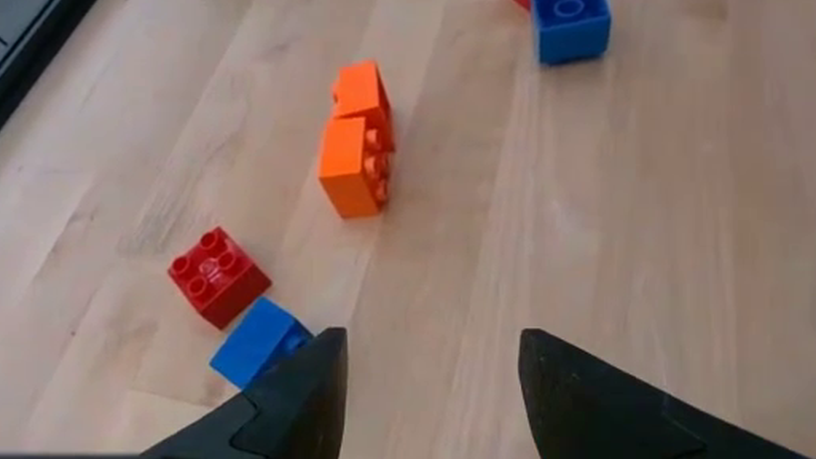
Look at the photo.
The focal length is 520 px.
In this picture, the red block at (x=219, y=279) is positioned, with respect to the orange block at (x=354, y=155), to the left.
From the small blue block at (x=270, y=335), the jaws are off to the right as seen in the photo.
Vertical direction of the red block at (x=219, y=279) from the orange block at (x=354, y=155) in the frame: down
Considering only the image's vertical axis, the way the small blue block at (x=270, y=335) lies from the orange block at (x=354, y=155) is down.
